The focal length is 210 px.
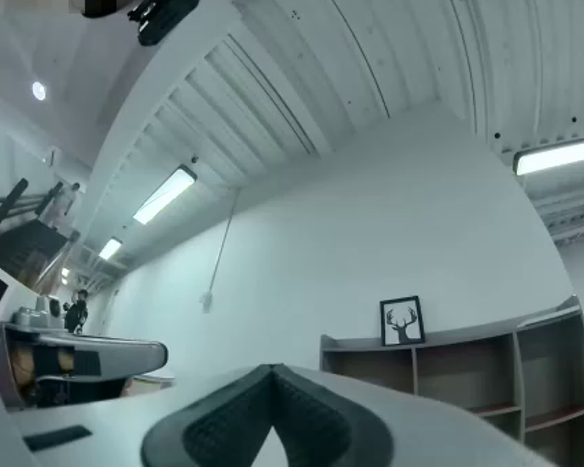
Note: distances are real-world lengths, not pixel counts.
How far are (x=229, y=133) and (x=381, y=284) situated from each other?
1.736 metres

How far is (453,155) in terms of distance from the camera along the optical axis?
1.001m

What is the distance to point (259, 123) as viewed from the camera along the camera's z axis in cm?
169.6

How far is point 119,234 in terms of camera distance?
3027 mm

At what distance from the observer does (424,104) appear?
137.1 cm

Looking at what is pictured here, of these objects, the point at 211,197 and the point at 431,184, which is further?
the point at 211,197

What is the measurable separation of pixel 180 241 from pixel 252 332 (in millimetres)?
1943

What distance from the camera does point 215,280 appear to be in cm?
153.5

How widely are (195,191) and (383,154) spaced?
2.003 m

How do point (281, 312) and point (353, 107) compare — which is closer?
point (281, 312)

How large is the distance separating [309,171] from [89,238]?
14.972 ft

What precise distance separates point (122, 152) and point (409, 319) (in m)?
2.569

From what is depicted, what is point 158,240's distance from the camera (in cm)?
312.3

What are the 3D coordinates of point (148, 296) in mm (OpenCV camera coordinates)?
(-1837, 768, 2202)

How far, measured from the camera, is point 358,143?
4.993ft

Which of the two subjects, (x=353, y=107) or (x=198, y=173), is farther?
(x=198, y=173)

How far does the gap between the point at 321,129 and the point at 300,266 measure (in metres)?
1.085

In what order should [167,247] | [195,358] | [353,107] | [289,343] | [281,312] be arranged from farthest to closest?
[167,247]
[353,107]
[195,358]
[281,312]
[289,343]

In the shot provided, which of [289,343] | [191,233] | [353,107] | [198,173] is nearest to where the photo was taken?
[289,343]

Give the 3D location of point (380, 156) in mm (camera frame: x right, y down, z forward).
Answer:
(577, -509, 1307)

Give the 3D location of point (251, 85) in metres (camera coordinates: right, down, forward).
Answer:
(-0.286, -1.157, 1.448)

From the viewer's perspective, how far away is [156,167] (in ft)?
6.677

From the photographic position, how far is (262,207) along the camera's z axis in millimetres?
1747
